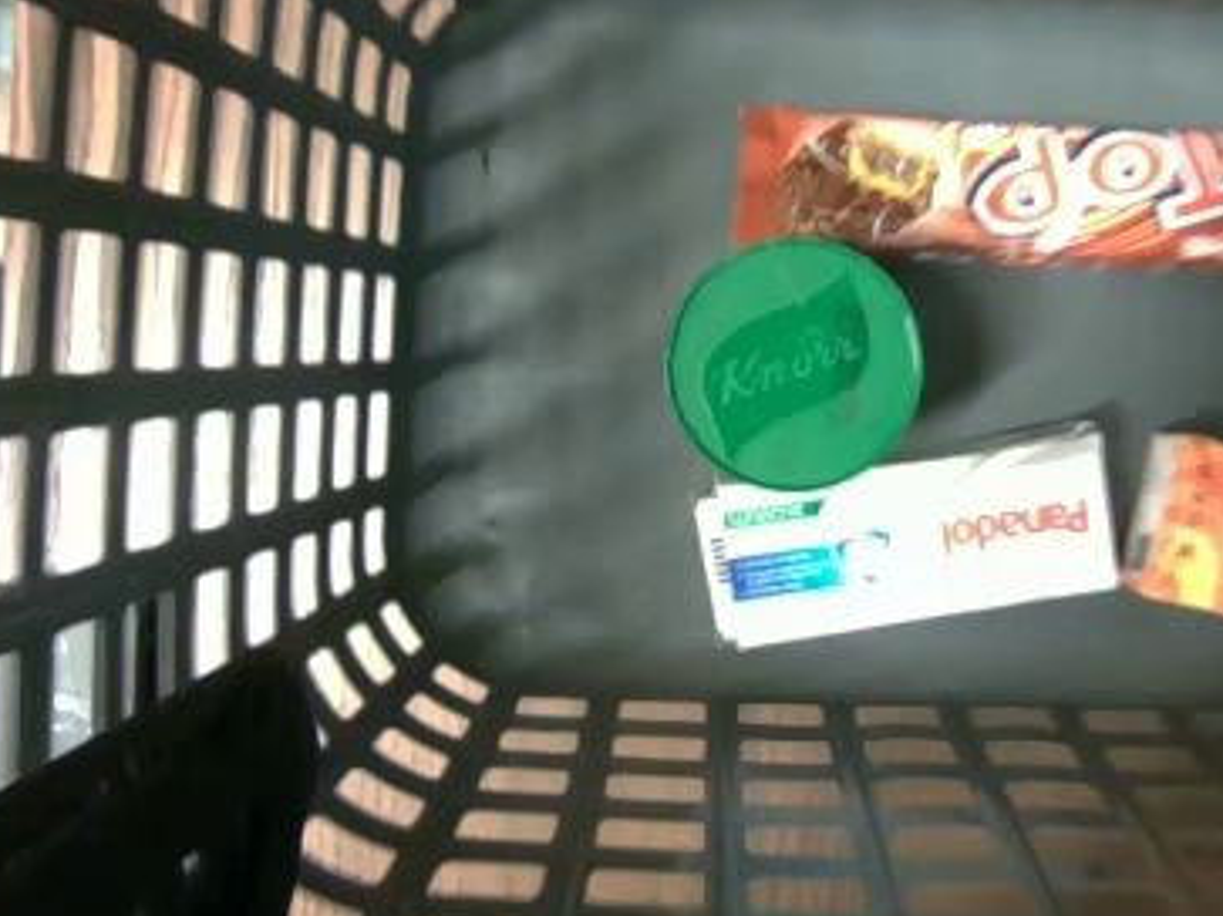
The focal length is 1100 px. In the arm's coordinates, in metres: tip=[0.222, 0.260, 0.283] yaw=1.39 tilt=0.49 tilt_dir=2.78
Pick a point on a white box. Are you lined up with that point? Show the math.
White box: at (971, 530)
Spot straight below the gripper: (691, 450)
Error right in the picture ≈ 0.085 m
Error up in the picture ≈ -0.022 m
Picture right, in the arm's axes = (cos(yaw), sin(yaw)) = (cos(1.39), sin(1.39)) = (0.180, 0.984)
Picture up, in the arm's axes = (-sin(yaw), cos(yaw)) = (-0.984, 0.180)
Move = error right × picture right + error up × picture up = 0.085 × (0.180, 0.984) + (-0.022) × (-0.984, 0.180) = (0.037, 0.080) m
New position = tip + move = (0.222, 0.260) + (0.037, 0.080) = (0.259, 0.340) m
Length of the move = √(0.037² + 0.080²) = 0.088 m
Lined up (within 0.02 m)? 0.088 ≥ 0.02, so no
